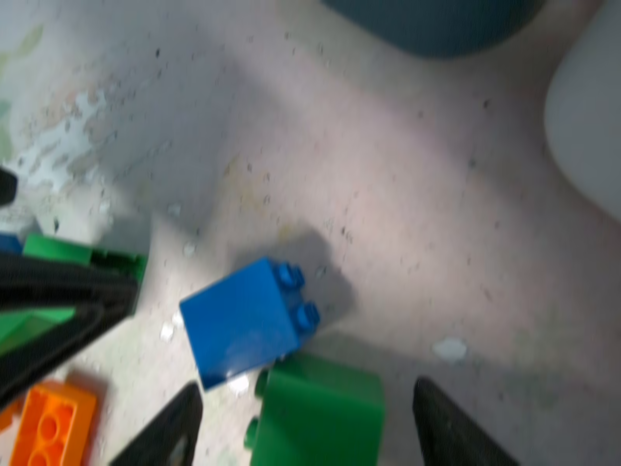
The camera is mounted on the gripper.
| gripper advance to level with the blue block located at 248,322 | 0.9 centimeters |
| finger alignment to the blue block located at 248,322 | left 1.8 centimeters / up 2.3 centimeters |
